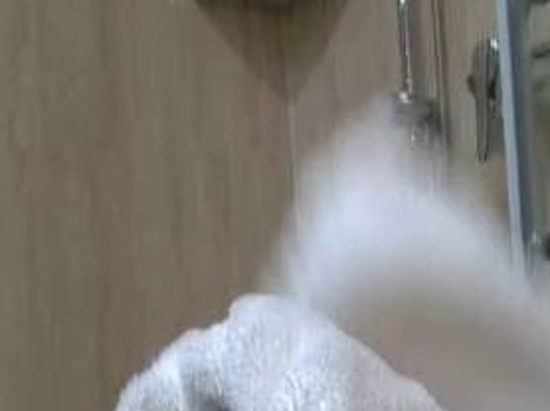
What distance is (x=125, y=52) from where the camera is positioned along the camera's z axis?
46.95 inches

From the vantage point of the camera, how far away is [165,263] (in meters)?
1.210

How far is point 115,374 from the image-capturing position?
1.137m

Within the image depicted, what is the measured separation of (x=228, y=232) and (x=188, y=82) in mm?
237

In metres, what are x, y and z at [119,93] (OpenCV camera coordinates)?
(-0.289, -0.155, 1.181)

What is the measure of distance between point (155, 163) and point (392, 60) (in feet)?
1.511

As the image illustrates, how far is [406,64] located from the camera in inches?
44.63

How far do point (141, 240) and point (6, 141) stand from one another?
27.1 centimetres

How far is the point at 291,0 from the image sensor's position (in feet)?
4.421

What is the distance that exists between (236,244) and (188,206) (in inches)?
4.68

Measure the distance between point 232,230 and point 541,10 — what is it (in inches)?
34.12

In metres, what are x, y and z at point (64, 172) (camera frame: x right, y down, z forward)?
(-0.371, -0.043, 1.111)

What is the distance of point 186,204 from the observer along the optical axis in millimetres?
1243

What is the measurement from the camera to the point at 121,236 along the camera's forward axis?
1.164 meters

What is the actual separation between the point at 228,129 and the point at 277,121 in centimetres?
12.3

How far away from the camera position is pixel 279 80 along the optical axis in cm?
138.8

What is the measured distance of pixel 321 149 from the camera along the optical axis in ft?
4.280

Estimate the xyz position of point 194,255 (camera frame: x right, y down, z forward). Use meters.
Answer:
(-0.158, 0.074, 1.246)
